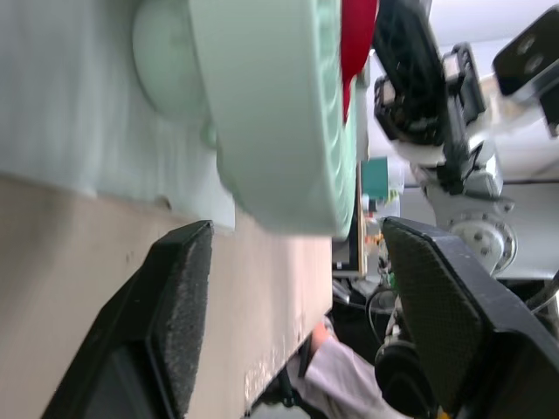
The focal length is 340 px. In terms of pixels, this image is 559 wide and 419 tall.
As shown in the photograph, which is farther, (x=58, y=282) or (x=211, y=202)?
(x=211, y=202)

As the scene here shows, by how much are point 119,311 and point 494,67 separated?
0.239m

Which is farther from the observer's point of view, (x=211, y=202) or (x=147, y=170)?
(x=211, y=202)

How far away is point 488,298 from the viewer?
0.197 ft

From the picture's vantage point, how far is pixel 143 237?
0.121 metres

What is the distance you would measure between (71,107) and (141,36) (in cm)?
3.9

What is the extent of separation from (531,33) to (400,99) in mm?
75

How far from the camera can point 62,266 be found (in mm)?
89

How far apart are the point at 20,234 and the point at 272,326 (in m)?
0.220

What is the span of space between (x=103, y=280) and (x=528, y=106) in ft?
0.752

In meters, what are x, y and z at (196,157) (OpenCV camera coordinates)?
(-0.038, -0.023, 0.157)

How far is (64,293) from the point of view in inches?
3.53

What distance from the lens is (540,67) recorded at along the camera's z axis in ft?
0.588

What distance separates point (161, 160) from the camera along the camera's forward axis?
5.14 inches

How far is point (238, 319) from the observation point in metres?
0.206

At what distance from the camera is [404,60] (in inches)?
7.44

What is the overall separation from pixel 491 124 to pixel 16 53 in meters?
0.225

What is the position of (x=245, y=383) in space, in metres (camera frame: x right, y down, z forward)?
(-0.022, 0.112, 0.216)

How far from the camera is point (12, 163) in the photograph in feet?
0.254

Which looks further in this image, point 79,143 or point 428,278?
point 79,143

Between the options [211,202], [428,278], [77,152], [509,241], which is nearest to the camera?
[428,278]

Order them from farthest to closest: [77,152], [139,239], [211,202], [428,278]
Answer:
[211,202] > [139,239] > [77,152] > [428,278]

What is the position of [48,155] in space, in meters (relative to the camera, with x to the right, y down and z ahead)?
(-0.058, -0.013, 0.086)
